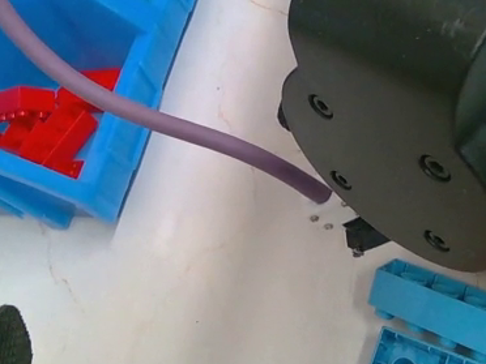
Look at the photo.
**In a left-right mirrored copy of this photo, which side shows the light blue lego @ (470, 318), right or left?**
left

**From the wrist camera's view, on which side of the gripper, left or right, could another object sit without sharing the light blue lego @ (470, 318)'s side?**
left

